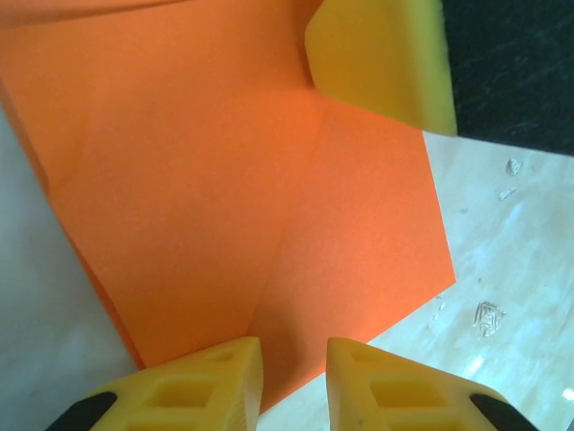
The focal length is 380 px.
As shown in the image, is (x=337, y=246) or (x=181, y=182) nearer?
(x=181, y=182)

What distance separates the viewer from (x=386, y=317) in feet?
0.38

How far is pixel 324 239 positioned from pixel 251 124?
36mm

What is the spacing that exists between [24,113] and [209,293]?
1.98 inches

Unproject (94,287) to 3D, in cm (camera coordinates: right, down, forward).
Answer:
(-3.8, 1.4, 7.5)

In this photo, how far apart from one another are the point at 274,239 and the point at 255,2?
0.05 m

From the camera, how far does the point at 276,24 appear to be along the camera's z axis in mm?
87

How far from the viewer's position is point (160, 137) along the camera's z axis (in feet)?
0.26

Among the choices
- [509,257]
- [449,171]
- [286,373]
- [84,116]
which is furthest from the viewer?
[509,257]

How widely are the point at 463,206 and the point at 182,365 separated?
0.10 meters

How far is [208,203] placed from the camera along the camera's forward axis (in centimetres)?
8.5

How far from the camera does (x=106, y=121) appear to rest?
7.3 centimetres

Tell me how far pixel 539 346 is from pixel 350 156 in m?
0.14

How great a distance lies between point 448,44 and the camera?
0.159 ft

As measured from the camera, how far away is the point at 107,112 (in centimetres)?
7.3

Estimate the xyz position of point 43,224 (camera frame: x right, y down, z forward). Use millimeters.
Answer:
(-45, 2, 70)

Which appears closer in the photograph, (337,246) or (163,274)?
(163,274)

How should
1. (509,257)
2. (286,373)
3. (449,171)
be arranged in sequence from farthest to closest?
1. (509,257)
2. (449,171)
3. (286,373)

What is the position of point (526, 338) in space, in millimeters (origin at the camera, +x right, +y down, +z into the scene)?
(102, 52, 159)

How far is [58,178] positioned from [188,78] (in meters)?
0.03

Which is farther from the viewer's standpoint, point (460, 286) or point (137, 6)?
point (460, 286)

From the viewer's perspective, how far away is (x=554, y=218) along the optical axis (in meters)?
0.16

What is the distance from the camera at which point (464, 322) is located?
0.446 feet
